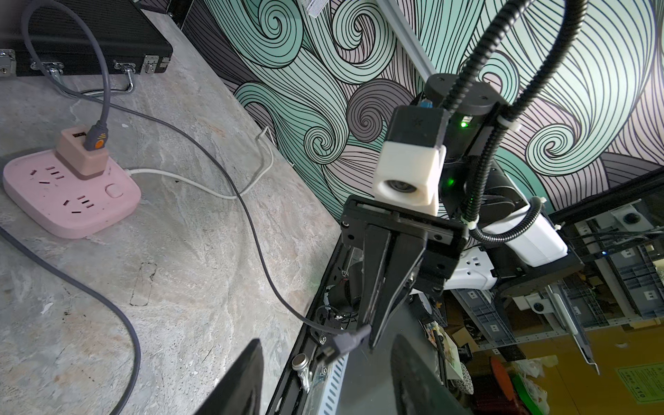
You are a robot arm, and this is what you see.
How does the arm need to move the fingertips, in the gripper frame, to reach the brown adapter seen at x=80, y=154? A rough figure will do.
left 28 centimetres; up 2 centimetres; forward 20 centimetres

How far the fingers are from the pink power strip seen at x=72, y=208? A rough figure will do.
35 centimetres

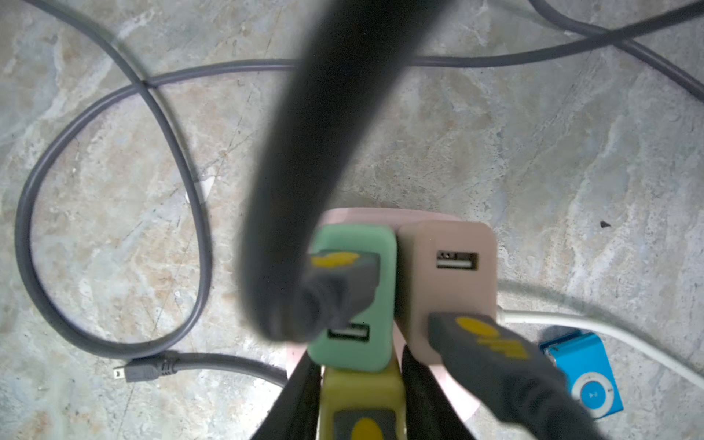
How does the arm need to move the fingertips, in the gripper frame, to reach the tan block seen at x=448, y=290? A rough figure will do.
right 3 centimetres; up 4 centimetres; back 1 centimetre

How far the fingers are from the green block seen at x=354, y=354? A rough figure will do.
3 centimetres

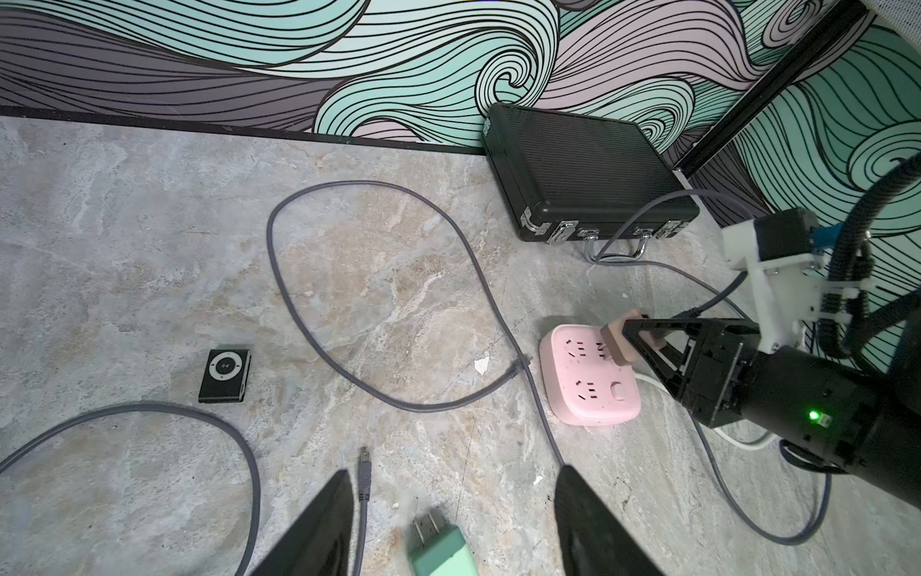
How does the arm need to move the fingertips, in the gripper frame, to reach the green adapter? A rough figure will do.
left 1 centimetre; down 17 centimetres; forward 7 centimetres

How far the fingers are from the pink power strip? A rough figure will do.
27 centimetres

